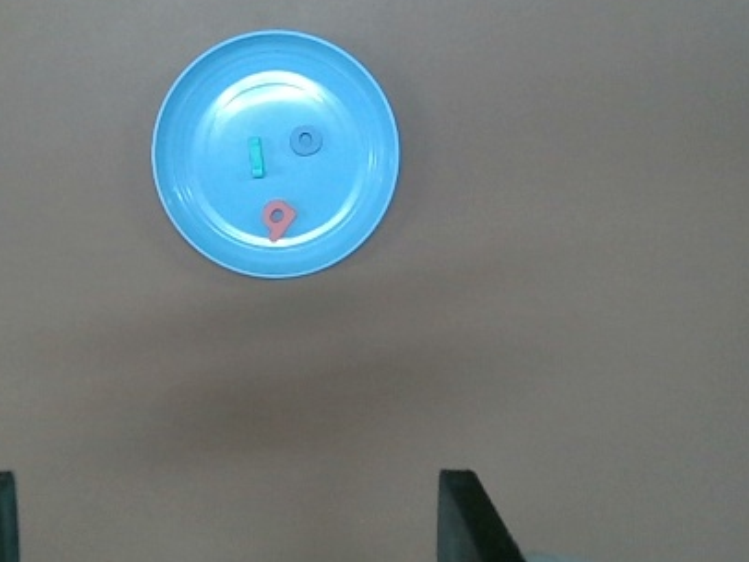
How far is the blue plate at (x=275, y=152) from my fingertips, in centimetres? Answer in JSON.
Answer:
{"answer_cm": 43.8}
